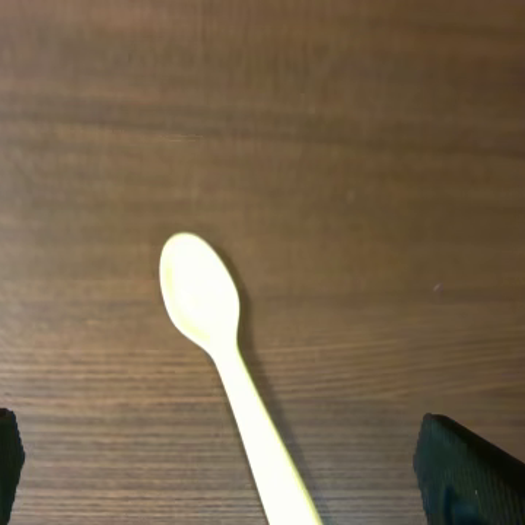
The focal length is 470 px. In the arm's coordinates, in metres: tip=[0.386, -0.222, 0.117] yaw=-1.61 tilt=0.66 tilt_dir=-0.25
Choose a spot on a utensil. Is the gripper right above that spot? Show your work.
Utensil: pixel (197, 285)
Spot straight below the gripper: (174, 394)
Gap right in the image: about 0.008 m
Gap up in the image: about 0.049 m
Image right, in the arm's axes = (cos(yaw), sin(yaw)) = (cos(-1.61), sin(-1.61)) = (-0.039, -0.999)
Image up, in the arm's axes = (-sin(yaw), cos(yaw)) = (0.999, -0.039)
Move = gap right * image right + gap up * image up = 0.008 * (-0.039, -0.999) + 0.049 * (0.999, -0.039) = (0.049, -0.010) m
Goal = tip + move = (0.386, -0.222) + (0.049, -0.010) = (0.435, -0.232) m
Distance to move = sqrt(0.049^2 + (-0.010)^2) = 0.050 m
Lined up (within 0.02 m)? 0.050 >= 0.02, so no
